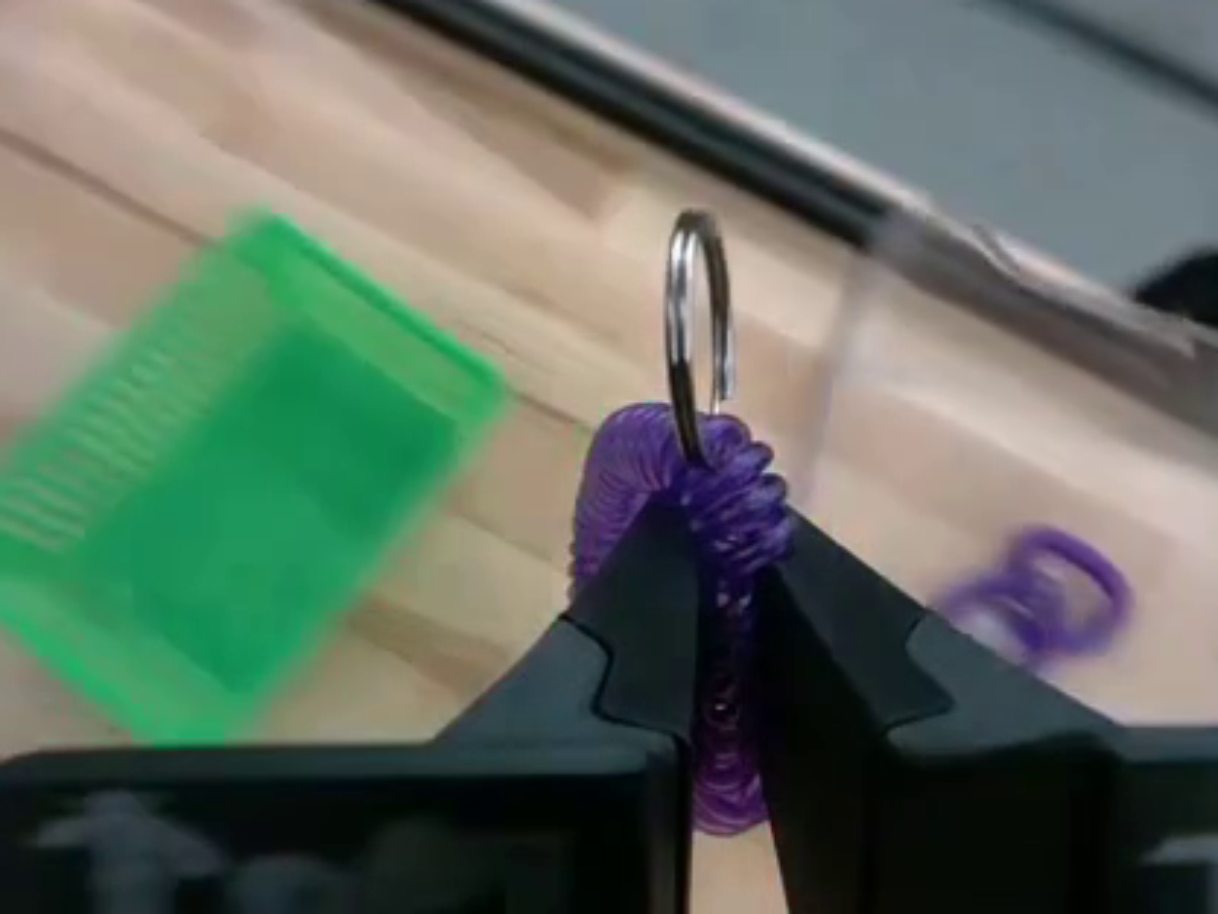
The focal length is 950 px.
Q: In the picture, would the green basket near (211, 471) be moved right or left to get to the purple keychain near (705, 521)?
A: right
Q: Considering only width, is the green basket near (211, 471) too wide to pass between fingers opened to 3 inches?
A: yes
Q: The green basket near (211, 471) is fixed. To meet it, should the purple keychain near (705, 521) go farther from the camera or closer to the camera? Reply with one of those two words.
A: farther
